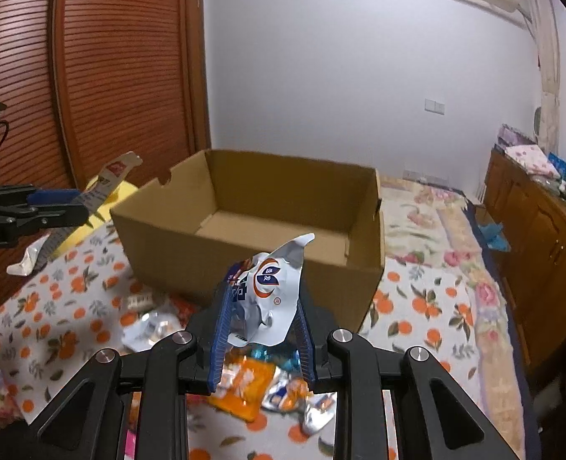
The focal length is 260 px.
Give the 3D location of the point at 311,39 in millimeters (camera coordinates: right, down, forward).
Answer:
(257, -1451, 1572)

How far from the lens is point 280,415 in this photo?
200 mm

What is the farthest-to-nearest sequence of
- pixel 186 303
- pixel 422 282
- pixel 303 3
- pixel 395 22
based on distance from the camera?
pixel 303 3 → pixel 395 22 → pixel 422 282 → pixel 186 303

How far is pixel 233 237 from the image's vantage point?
16.95 inches

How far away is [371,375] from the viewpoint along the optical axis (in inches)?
2.32

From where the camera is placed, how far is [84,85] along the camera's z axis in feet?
1.937

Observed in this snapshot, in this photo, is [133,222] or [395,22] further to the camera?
[395,22]

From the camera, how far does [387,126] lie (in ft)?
5.868

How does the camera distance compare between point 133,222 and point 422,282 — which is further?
point 422,282

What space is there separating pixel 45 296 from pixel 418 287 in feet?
1.917

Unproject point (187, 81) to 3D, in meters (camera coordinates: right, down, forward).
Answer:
(-0.471, -0.758, 1.089)

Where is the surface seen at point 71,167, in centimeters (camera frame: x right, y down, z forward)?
(-72.7, -21.5, 65.0)

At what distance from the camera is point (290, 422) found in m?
0.194

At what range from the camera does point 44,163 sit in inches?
22.22

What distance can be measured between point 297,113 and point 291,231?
5.884 ft

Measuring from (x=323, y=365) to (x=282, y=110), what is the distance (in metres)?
2.178

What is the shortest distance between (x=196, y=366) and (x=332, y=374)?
0.129 ft

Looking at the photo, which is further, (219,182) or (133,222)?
(219,182)

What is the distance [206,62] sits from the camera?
1.898m

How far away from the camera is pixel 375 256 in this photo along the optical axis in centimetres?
23.1

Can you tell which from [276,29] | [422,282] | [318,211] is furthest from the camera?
[276,29]

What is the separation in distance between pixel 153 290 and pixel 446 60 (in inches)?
86.29

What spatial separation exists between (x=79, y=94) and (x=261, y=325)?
3.209 feet
